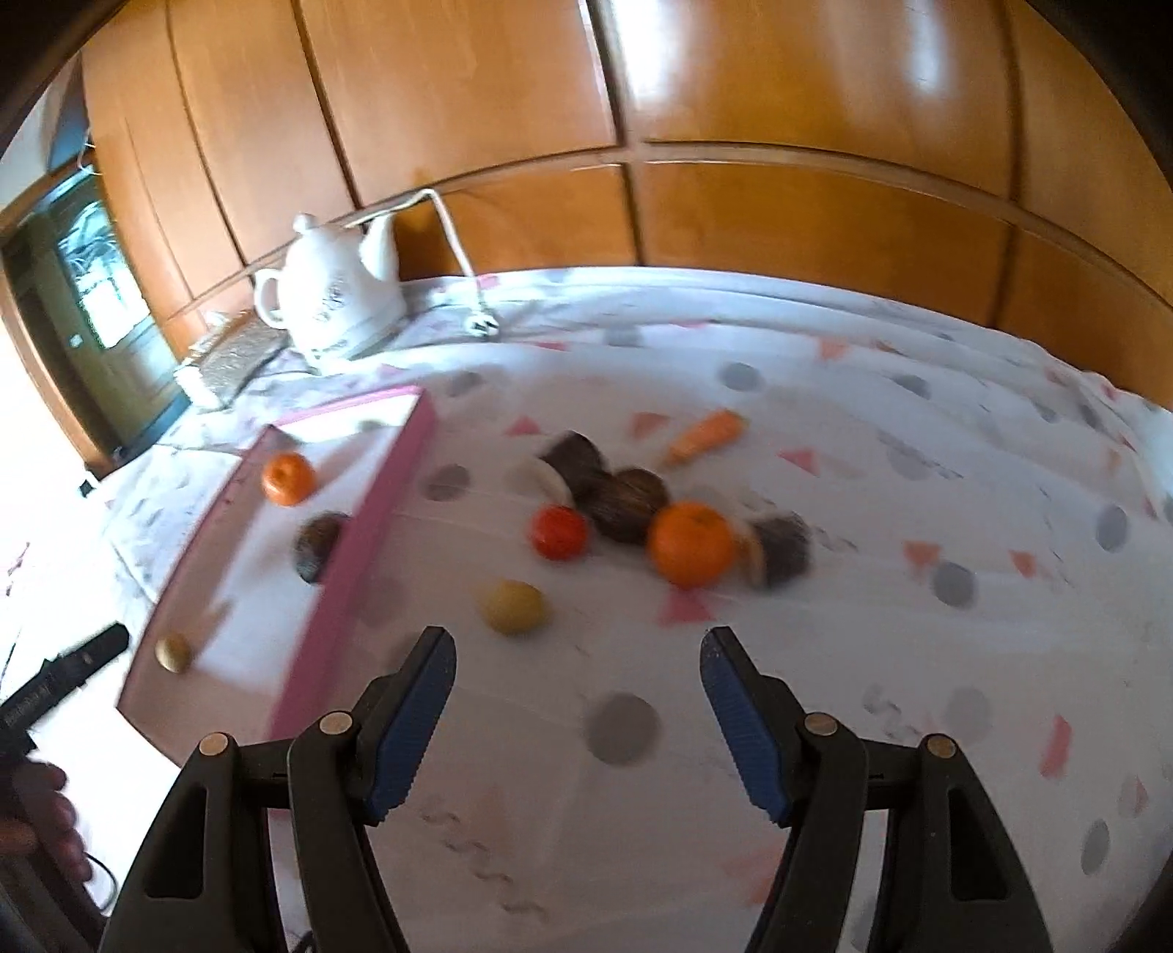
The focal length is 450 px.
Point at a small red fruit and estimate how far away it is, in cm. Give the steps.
Pixel: (559, 531)
Opposite edges: (529, 533), (588, 533)
Size in the image = 588 - 529 = 59 px
True size ≈ 2.9 cm
Depth = focal length · true size / size in the image = 450 · 2.9 / 59 = 22.1 cm
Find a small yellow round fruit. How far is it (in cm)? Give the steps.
Pixel: (515, 607)
Opposite edges: (485, 621), (541, 593)
Size in the image = √((541 - 485)² + (621 - 593)²) = 63 px
True size ≈ 2.9 cm
Depth = focal length · true size / size in the image = 450 · 2.9 / 63 = 20.7 cm
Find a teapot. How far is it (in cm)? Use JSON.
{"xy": [339, 295], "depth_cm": 40.5}
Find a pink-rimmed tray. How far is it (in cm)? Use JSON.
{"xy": [266, 636], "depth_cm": 22.0}
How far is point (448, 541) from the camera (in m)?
0.25
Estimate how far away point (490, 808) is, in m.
0.15
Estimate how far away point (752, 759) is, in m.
0.07
